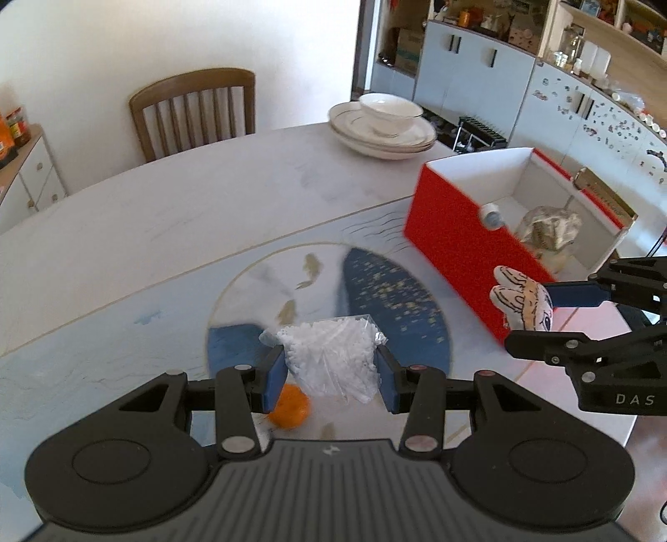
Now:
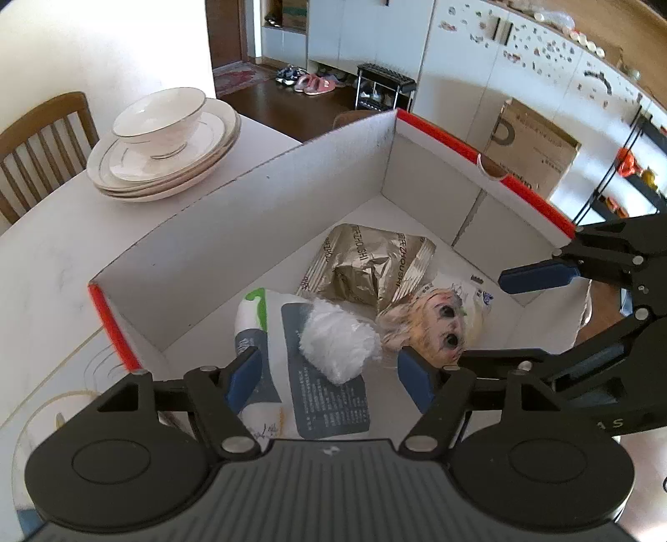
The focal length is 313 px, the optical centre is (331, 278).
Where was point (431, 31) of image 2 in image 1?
[526, 98]
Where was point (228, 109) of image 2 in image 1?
[425, 122]
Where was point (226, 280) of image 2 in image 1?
hidden
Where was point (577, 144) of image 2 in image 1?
[634, 215]
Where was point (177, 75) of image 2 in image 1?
[324, 87]
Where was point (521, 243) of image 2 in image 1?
[589, 226]
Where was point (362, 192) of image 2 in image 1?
[507, 189]
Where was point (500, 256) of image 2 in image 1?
[578, 235]
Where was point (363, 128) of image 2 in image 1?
[520, 152]
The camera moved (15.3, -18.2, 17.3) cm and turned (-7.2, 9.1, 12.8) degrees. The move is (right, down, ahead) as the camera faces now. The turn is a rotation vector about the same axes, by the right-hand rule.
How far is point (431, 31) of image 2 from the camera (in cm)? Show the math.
In image 1: (526, 98)
Lens distortion: too large to triangulate
Estimated depth ~ 127.3 cm
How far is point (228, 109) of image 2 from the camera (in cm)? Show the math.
In image 1: (425, 122)
Lens distortion: too large to triangulate
Estimated depth ~ 34.1 cm
